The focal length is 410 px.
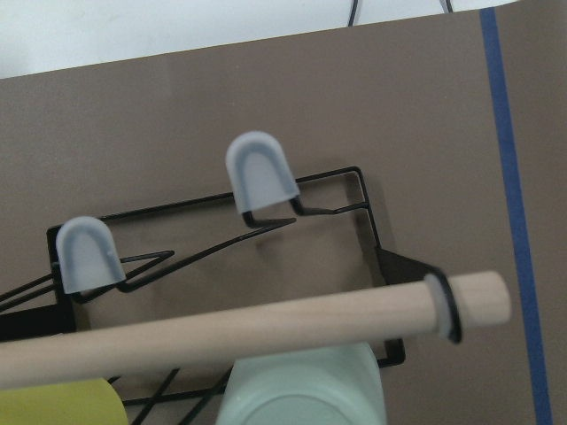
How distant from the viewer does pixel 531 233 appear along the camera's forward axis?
0.896ft

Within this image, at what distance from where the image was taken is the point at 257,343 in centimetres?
11.1

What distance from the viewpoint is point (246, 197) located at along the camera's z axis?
13.4 cm

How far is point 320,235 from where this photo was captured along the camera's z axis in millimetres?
288

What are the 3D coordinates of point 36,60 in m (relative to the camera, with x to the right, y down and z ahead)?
(-0.260, -0.162, 0.432)

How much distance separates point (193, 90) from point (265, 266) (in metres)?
0.140

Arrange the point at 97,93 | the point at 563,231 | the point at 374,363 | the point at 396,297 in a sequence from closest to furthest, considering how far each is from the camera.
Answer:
the point at 396,297
the point at 374,363
the point at 563,231
the point at 97,93

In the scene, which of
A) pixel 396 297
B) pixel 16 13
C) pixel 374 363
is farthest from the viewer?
pixel 16 13

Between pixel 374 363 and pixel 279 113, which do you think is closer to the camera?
pixel 374 363

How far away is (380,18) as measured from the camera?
39.4 cm

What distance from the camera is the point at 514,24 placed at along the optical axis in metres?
0.280

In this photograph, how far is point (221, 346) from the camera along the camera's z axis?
11.1cm

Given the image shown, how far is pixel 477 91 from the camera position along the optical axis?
0.282 m

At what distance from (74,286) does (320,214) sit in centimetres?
18.0

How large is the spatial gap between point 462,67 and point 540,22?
0.194ft

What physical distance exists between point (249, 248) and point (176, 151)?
0.090 m

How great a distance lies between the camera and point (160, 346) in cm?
11.3

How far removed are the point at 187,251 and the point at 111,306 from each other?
7.0 centimetres

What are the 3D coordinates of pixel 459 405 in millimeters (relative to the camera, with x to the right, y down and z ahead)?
(117, 127, 273)

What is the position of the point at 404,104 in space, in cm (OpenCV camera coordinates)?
(8.4, -7.7, 28.7)

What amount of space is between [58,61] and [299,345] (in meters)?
0.444

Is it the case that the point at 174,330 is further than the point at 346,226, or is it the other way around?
the point at 346,226

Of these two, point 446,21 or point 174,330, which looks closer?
point 174,330
